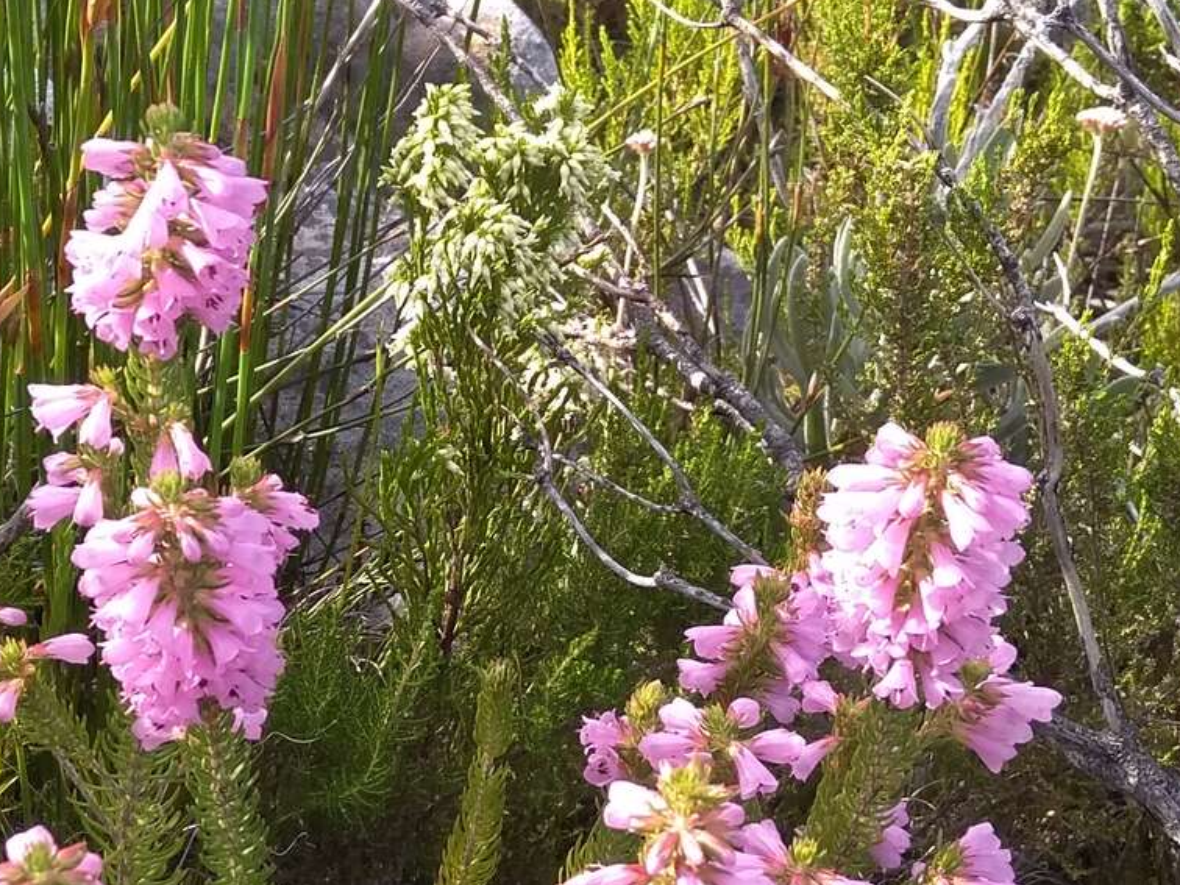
the white flower cluster at (498,231)_width:
2.2 in
